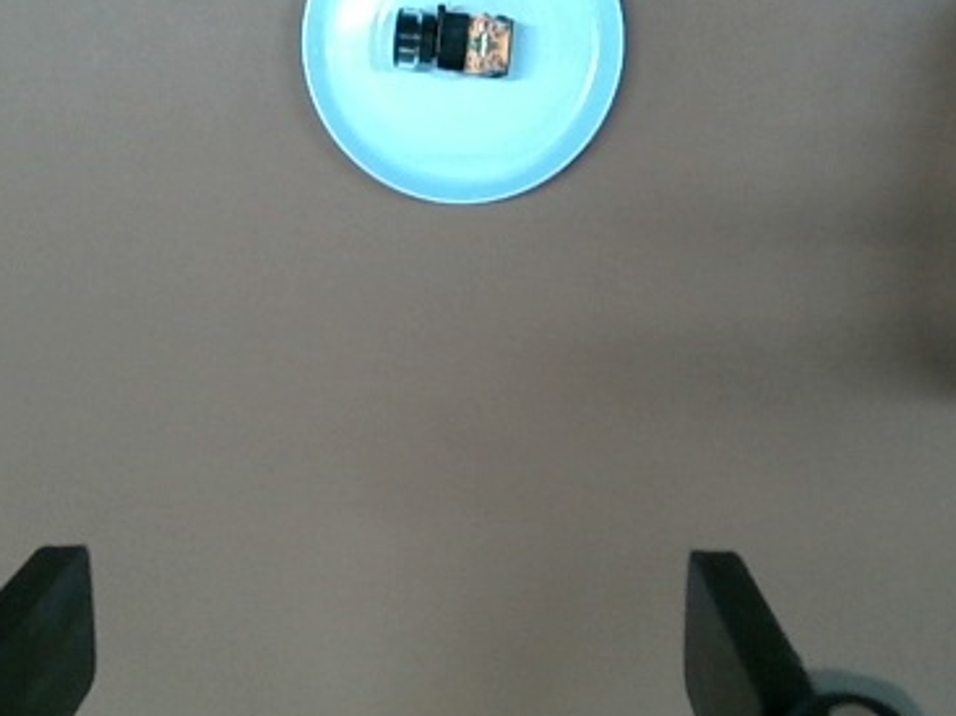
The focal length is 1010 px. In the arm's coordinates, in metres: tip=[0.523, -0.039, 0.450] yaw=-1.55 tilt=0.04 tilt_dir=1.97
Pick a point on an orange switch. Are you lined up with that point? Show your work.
Orange switch: pixel (459, 40)
Where the gripper would land: (464, 250)
Gap right in the image ≈ 0.001 m
Gap up in the image ≈ 0.124 m
Image right, in the arm's axes = (cos(yaw), sin(yaw)) = (cos(-1.55), sin(-1.55)) = (0.021, -1.000)
Image up, in the arm's axes = (-sin(yaw), cos(yaw)) = (1.000, 0.021)
Move = gap right × image right + gap up × image up = 0.001 × (0.021, -1.000) + 0.124 × (1.000, 0.021) = (0.124, 0.002) m
New position = tip + move = (0.523, -0.039) + (0.124, 0.002) = (0.647, -0.037) m
Distance to move = √(0.124² + 0.002²) = 0.124 m
Lined up (within 0.02 m)? 0.124 ≥ 0.02, so no
